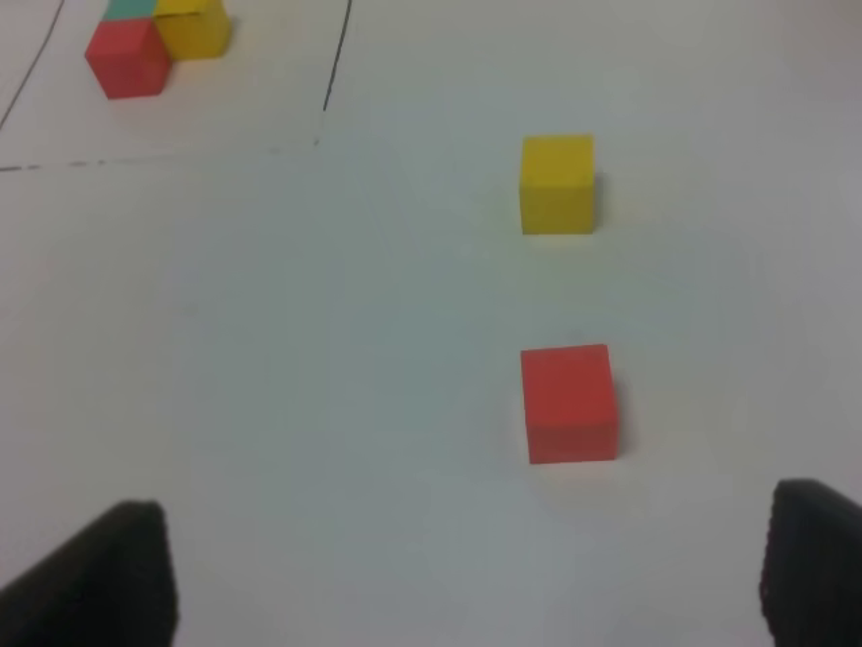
Reading the picture downward from its upper edge, which comes last, the yellow cube @ column 559, row 182 or the red cube @ column 569, row 402? Answer: The red cube.
Suppose a fan blew on the red cube @ column 569, row 402 from the side that faces the centre of the picture. Which way would it get pushed, right or left? Answer: Right.
